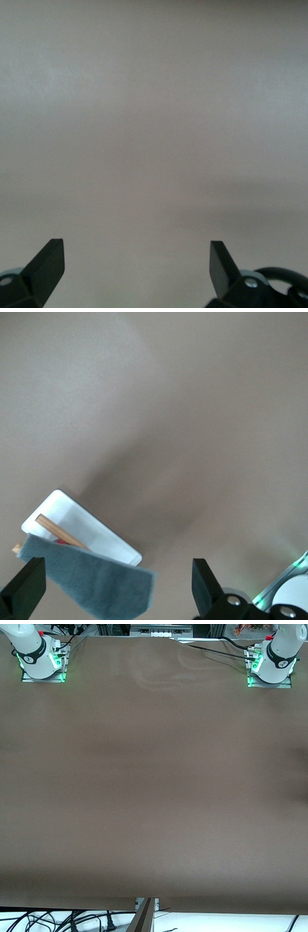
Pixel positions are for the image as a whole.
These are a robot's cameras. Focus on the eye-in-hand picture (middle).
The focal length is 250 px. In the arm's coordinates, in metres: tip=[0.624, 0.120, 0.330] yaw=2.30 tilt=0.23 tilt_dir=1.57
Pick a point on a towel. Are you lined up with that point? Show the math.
Towel: pixel (96, 588)
Spot straight below the gripper: (100, 461)
Gap right in the picture ≈ -0.021 m
Gap up in the picture ≈ -0.094 m
Picture right, in the arm's axes = (cos(yaw), sin(yaw)) = (cos(2.30), sin(2.30)) = (-0.666, 0.746)
Picture up, in the arm's axes = (-sin(yaw), cos(yaw)) = (-0.746, -0.666)
Move = gap right × picture right + gap up × picture up = -0.021 × (-0.666, 0.746) + (-0.094) × (-0.746, -0.666) = (0.084, 0.047) m
Target = tip + move = (0.624, 0.120) + (0.084, 0.047) = (0.708, 0.167) m
Length of the move = √(0.084² + 0.047²) = 0.096 m
Lined up (within 0.02 m)? 0.096 ≥ 0.02, so no
